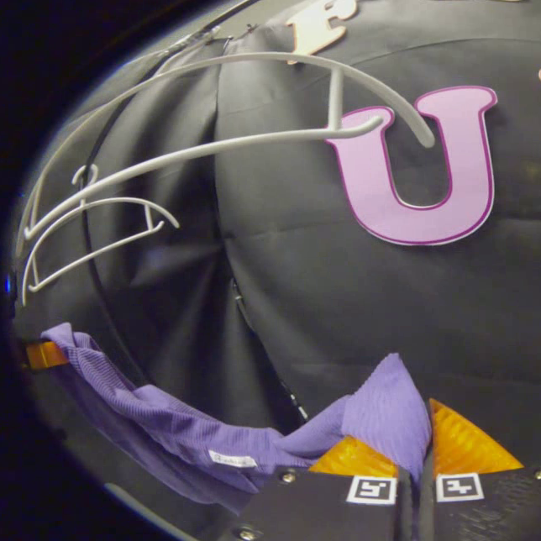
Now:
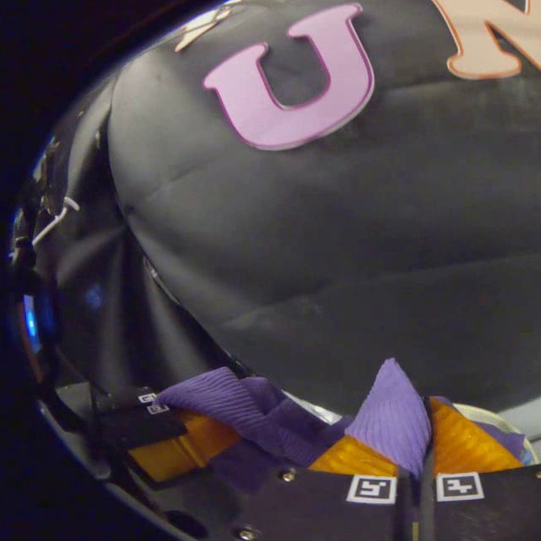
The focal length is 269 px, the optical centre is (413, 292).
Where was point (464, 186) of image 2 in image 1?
[540, 322]
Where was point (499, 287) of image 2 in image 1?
[538, 401]
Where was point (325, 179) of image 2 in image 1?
[424, 285]
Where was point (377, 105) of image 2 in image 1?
[489, 231]
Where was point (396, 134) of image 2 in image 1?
[498, 264]
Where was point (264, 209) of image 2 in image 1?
[360, 290]
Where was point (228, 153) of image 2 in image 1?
[338, 222]
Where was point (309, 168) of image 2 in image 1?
[412, 271]
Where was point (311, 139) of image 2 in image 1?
[419, 244]
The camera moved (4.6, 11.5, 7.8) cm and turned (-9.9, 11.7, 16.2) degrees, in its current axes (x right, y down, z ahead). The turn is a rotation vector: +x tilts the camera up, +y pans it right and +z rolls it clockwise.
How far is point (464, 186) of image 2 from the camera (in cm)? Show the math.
Same point in image 1: (540, 322)
Lens distortion: too large to triangulate
Depth ≈ 37.6 cm
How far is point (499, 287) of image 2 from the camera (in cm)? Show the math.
Same point in image 1: (538, 401)
Lens distortion: too large to triangulate
Depth ≈ 49.3 cm
